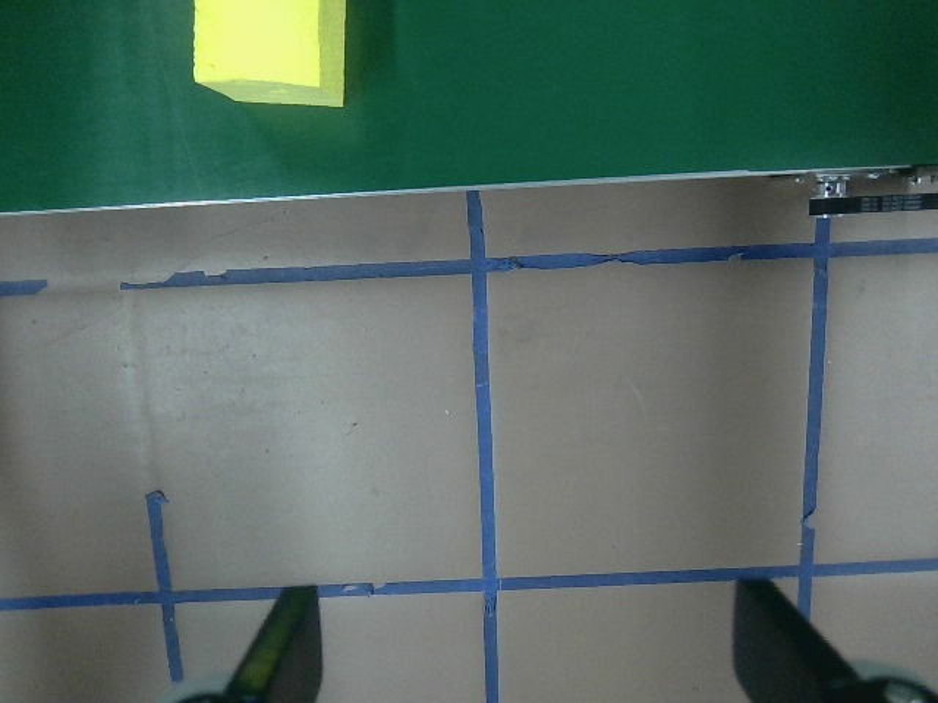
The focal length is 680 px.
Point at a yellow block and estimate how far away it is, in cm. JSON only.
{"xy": [270, 53], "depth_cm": 33.9}
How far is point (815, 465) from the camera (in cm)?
50.0
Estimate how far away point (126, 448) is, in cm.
49.8
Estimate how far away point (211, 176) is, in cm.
38.7
